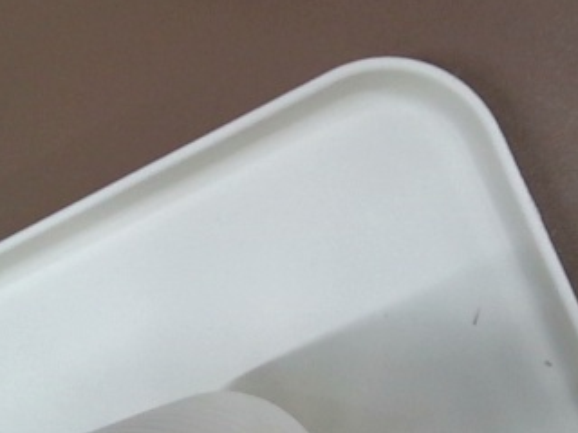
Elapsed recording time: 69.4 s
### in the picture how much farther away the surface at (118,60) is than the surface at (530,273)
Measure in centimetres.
4 centimetres

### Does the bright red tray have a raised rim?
The tray is white rather than red, and it does have a raised rim.

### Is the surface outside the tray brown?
Yes, it is brown.

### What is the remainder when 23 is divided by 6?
The remainder is 5.

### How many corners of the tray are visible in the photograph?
One corner of the tray is visible.

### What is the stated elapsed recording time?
69.4 s

